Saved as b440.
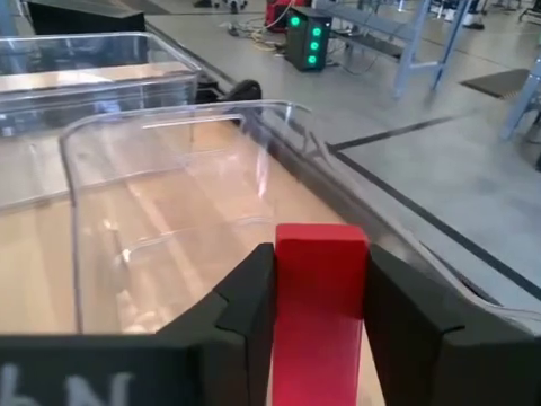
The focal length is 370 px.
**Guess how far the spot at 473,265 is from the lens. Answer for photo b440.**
1464 mm

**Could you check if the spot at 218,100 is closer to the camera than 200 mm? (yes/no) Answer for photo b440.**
no

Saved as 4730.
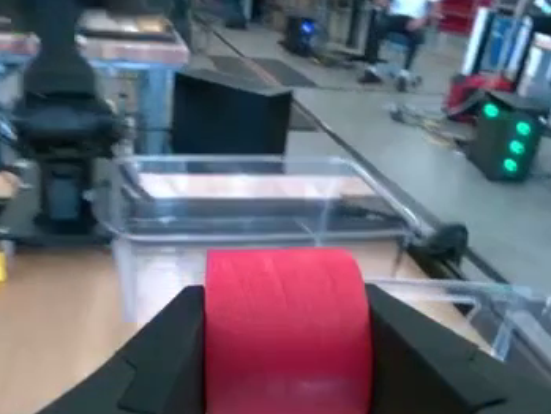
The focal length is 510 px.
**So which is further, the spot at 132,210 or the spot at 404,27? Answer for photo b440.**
the spot at 404,27

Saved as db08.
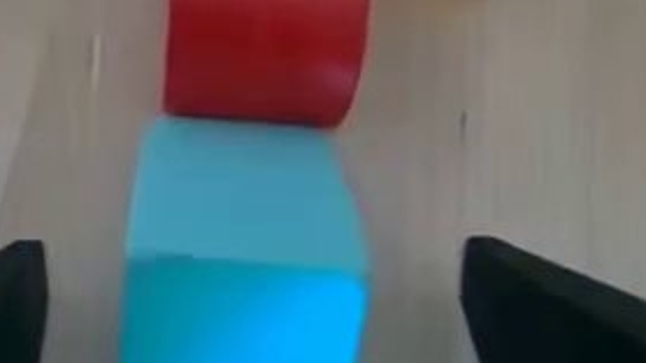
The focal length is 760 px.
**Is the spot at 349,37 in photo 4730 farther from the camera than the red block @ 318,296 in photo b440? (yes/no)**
yes

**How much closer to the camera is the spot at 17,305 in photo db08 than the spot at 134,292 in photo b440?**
169 mm

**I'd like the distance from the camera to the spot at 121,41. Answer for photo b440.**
420 mm

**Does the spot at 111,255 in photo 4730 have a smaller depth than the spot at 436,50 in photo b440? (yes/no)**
yes

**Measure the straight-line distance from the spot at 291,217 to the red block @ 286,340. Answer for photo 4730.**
439 mm

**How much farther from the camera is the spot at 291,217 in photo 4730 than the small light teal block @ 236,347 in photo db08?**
446 mm

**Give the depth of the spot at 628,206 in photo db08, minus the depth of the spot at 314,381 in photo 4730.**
46 mm

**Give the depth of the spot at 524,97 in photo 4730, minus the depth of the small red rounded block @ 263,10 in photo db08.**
3184 mm

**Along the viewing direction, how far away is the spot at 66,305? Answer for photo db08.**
110 mm

